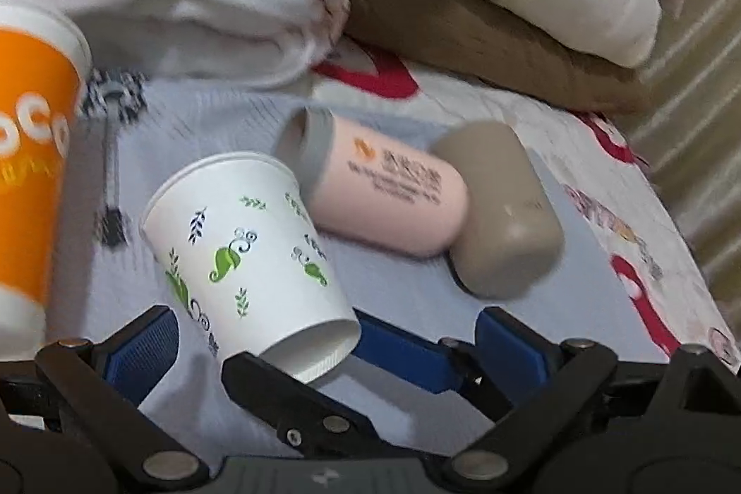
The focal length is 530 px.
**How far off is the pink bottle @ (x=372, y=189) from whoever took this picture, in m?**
It's about 0.273 meters away.

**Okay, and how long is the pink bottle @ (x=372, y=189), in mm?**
around 116 millimeters

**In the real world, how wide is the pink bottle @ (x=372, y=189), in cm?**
Around 6.0 centimeters, I'd say.

